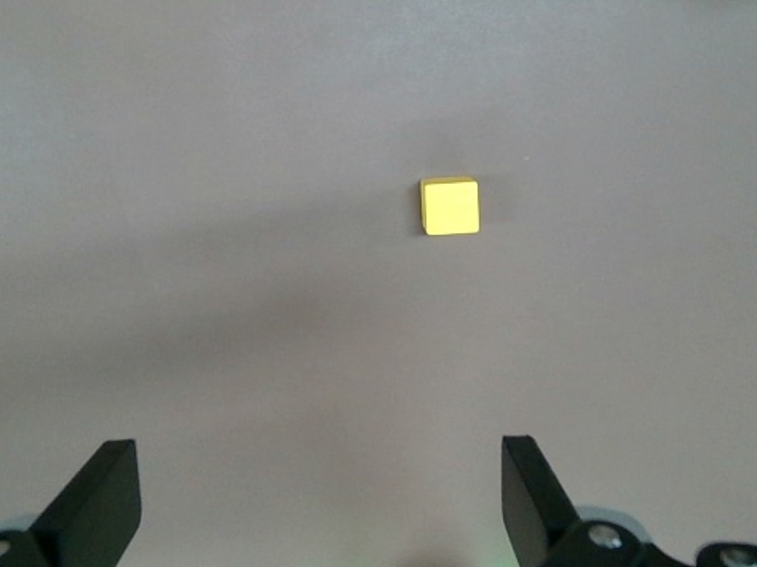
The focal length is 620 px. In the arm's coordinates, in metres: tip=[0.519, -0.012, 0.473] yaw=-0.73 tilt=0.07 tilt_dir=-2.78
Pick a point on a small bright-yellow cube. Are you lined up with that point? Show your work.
Small bright-yellow cube: pixel (447, 198)
Spot straight below the gripper: (361, 199)
Gap right in the picture ≈ 0.083 m
Gap up in the picture ≈ 0.007 m
Picture right, in the arm's axes = (cos(yaw), sin(yaw)) = (cos(-0.73), sin(-0.73)) = (0.745, -0.667)
Picture up, in the arm's axes = (-sin(yaw), cos(yaw)) = (0.667, 0.745)
Move = gap right · picture right + gap up · picture up = 0.083 · (0.745, -0.667) + 0.007 · (0.667, 0.745) = (0.067, -0.050) m
Target = tip + move = (0.519, -0.012) + (0.067, -0.050) = (0.586, -0.062) m
Distance to move = √(0.067² + (-0.050)²) = 0.084 m
Lined up (within 0.02 m)? 0.084 ≥ 0.02, so no
